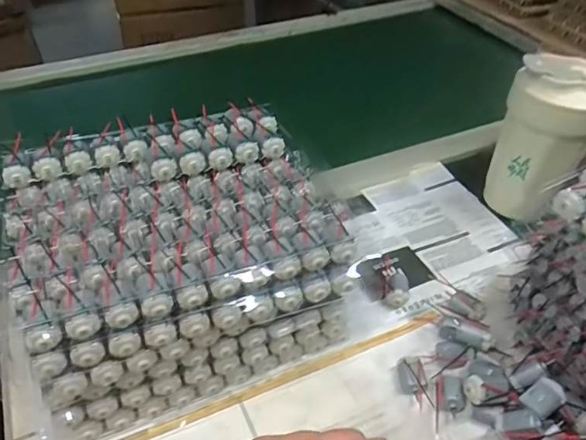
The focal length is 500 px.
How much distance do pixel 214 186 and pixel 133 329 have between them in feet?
0.44

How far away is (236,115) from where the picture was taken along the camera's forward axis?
1.417 feet

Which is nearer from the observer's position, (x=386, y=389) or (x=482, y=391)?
(x=482, y=391)

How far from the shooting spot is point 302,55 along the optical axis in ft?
3.28

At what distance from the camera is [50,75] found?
2.504 feet

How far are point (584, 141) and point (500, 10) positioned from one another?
0.63 metres

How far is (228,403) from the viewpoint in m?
0.37

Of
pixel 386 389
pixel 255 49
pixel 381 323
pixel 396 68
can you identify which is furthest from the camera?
pixel 396 68

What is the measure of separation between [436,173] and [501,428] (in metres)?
0.33

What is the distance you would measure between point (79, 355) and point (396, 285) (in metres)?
0.26

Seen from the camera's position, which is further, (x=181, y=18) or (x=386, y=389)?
(x=181, y=18)

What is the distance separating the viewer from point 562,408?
34.3 centimetres

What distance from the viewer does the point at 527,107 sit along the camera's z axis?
1.543 ft

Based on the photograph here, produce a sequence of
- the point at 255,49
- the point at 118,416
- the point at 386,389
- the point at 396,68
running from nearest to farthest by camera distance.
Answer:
the point at 118,416 < the point at 386,389 < the point at 255,49 < the point at 396,68

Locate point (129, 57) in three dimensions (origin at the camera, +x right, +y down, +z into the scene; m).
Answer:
(-0.268, -0.266, 0.822)

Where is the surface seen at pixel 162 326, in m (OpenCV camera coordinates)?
(-0.083, 0.067, 0.314)

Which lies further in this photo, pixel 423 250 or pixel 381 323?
pixel 423 250

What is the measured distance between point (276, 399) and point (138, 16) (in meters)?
1.64

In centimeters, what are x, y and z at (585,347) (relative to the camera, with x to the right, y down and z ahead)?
(20.4, 8.9, 35.4)

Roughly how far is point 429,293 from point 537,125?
184 mm

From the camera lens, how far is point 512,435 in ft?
1.08

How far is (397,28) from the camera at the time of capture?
3.430 ft

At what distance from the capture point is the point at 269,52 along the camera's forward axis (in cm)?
95.0
